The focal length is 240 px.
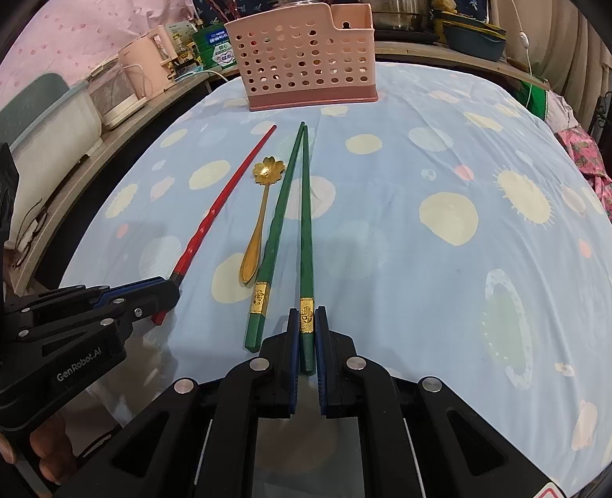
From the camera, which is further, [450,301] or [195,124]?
[195,124]

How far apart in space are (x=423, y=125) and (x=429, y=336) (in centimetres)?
21.8

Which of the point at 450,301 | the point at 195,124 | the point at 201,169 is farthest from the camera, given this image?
the point at 195,124

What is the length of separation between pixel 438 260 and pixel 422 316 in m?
0.038

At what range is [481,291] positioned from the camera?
11.3 cm

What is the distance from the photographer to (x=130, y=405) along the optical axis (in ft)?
0.349

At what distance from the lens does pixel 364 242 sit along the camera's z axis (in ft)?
0.485

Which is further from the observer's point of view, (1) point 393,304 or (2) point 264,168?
(2) point 264,168

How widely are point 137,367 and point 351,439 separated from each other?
14.1 cm

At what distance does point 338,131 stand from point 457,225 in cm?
15.3

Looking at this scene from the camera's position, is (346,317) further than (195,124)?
No

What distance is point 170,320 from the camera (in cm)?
14.0

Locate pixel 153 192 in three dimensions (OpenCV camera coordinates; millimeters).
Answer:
(-175, -66, 237)

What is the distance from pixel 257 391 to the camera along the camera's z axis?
6.5 cm

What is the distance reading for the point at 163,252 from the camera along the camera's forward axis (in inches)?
6.98

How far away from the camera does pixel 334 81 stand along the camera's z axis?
0.262 metres

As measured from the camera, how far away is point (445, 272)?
125 mm

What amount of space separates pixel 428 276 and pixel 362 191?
0.079 m

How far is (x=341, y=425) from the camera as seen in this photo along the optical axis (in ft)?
0.296

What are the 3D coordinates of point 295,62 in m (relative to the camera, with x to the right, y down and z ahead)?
(-0.014, -0.235, 0.242)

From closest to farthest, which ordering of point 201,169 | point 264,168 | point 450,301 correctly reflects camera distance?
point 450,301 < point 264,168 < point 201,169

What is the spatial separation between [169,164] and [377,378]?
320 millimetres

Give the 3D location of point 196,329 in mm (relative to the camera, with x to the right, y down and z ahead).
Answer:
(-67, 49, 134)
